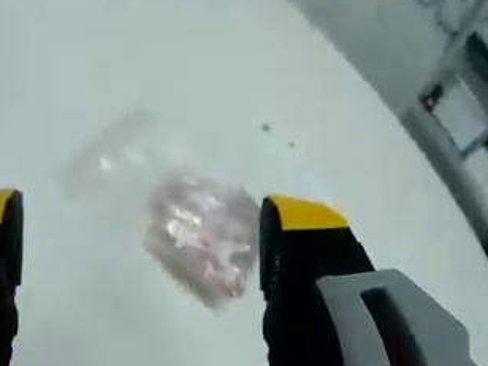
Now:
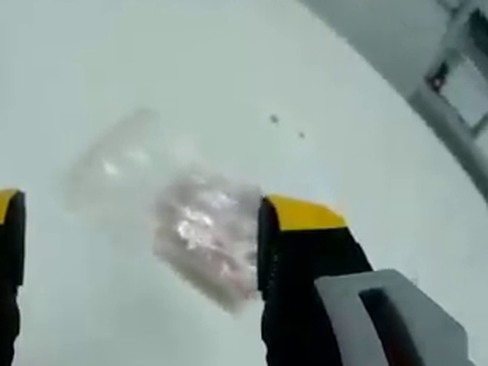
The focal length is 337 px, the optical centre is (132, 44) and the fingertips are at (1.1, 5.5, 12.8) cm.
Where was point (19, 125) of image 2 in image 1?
[22, 118]
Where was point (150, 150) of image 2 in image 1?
[146, 149]
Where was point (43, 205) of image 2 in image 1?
[41, 199]
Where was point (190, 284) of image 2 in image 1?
[177, 282]
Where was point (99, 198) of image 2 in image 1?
[95, 192]
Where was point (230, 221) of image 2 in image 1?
[217, 222]
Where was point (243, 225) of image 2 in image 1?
[229, 227]
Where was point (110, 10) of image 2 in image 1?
[114, 9]
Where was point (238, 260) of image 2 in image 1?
[222, 260]
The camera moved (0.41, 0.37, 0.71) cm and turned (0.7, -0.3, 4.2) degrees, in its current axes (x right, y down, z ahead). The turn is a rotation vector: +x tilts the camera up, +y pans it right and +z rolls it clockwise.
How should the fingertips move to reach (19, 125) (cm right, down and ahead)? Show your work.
Match in image 1: (22, 118)
Lens distortion: too large to triangulate
Depth by eye ≈ 17.6 cm
Right of the camera ≈ -6.2 cm
Down from the camera ≈ 4.5 cm
From the fingertips = (right, down, depth) - fingertips = (-6.2, 4.5, 17.6) - (1.1, 5.5, 12.8) = (-7.3, -1.0, 4.8) cm
Between the fingers? no
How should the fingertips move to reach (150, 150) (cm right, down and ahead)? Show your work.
Match in image 1: (146, 149)
Lens distortion: small
With the camera's turn undone = (146, 149) rotated by (-0.7, 0.3, -4.2) degrees = (156, 152)
Shift in x = 156 - 150 = 6 px, too small to triangulate
Depth by eye ≈ 20.3 cm
Right of the camera ≈ 1.2 cm
Down from the camera ≈ 6.6 cm
From the fingertips = (right, down, depth) - fingertips = (1.2, 6.6, 20.3) - (1.1, 5.5, 12.8) = (0.1, 1.1, 7.5) cm
Between the fingers? no
